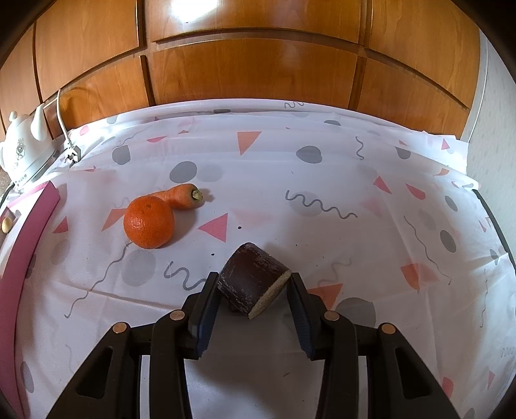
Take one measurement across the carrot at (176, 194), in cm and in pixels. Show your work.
Real size: about 1.9 cm
Edges: (174, 186), (180, 209)
Size in pixels = sqrt((180 - 174)^2 + (209 - 186)^2) = 24 px
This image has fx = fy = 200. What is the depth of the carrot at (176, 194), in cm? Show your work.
Distance from the camera = focal length * real size / size in pixels = 200 * 1.9 / 24 = 15.8 cm
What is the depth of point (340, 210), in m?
0.165
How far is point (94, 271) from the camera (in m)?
0.117
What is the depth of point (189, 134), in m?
0.201
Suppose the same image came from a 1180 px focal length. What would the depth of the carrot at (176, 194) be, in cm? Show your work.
Distance from the camera = focal length * real size / size in pixels = 1180 * 1.9 / 24 = 93.4 cm
